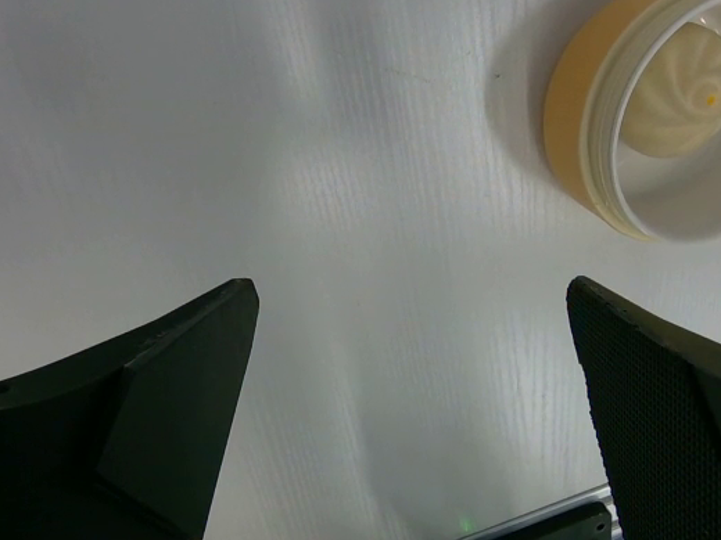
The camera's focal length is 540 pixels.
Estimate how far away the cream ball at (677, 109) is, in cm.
22.1
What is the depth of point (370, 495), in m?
0.325
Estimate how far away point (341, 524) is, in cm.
32.7
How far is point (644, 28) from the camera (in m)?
0.210
